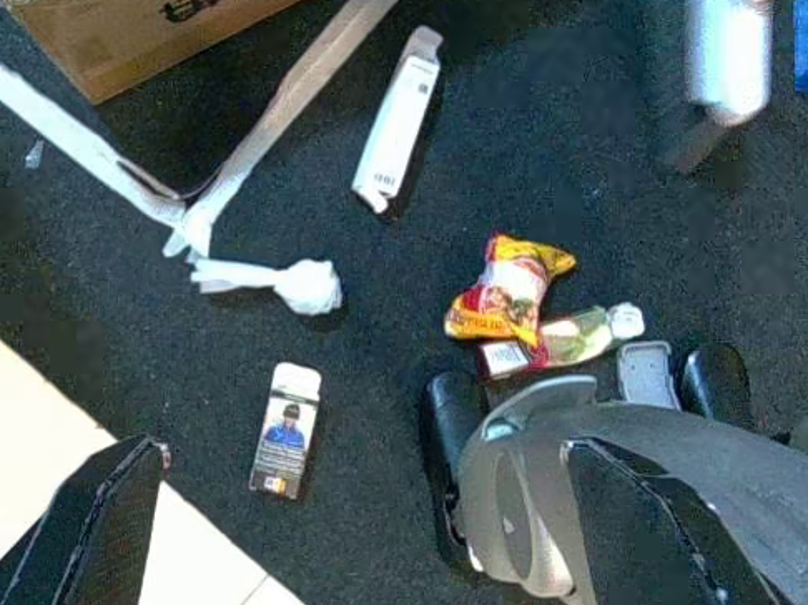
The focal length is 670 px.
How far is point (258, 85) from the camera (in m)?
0.640
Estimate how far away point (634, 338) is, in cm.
64.8
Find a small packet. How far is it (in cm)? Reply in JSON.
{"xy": [499, 306], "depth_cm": 61.1}
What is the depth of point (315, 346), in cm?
65.0
